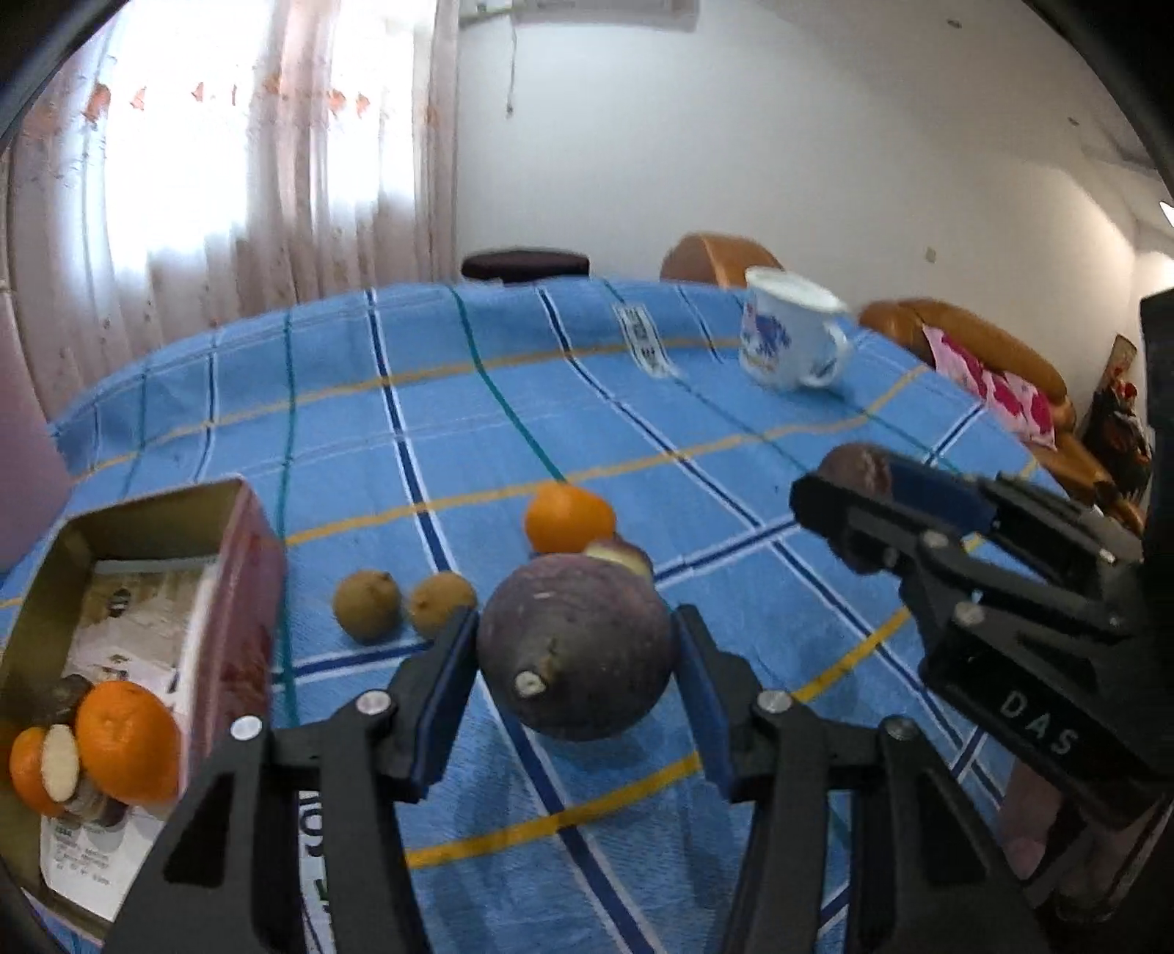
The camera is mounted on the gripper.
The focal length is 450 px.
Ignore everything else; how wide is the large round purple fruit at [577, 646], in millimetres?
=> 48 mm
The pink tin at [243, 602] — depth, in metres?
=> 0.130 m
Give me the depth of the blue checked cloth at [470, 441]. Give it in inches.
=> 10.7 in
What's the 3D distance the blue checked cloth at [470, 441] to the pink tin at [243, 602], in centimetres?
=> 17.0 cm
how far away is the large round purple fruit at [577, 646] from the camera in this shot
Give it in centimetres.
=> 9.2 cm
